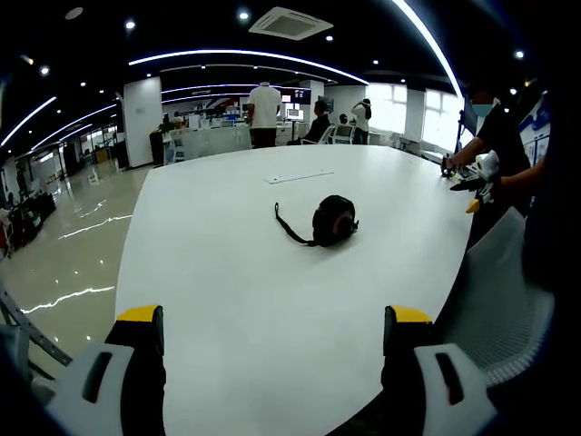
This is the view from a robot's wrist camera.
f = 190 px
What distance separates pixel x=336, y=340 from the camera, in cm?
20.1 centimeters
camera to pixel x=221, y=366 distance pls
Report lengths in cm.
16.6 centimeters
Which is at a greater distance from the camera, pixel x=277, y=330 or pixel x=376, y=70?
pixel x=376, y=70
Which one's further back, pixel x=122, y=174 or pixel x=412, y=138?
pixel x=412, y=138
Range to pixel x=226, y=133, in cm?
108.9 centimeters
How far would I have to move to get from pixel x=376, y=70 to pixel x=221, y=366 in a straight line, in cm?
683.3 centimeters
